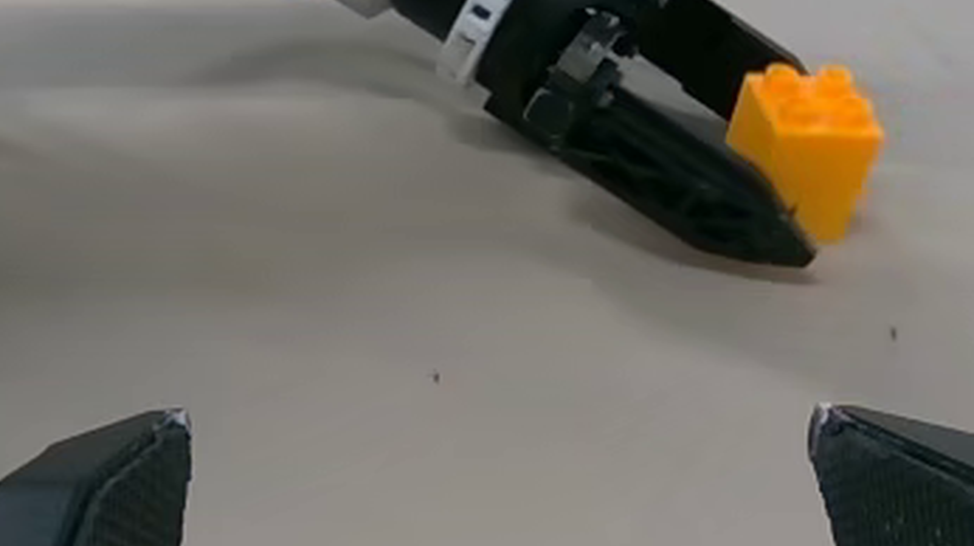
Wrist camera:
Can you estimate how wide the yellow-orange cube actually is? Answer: Around 1.7 in, I'd say.
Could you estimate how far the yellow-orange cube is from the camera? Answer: 11.8 in.
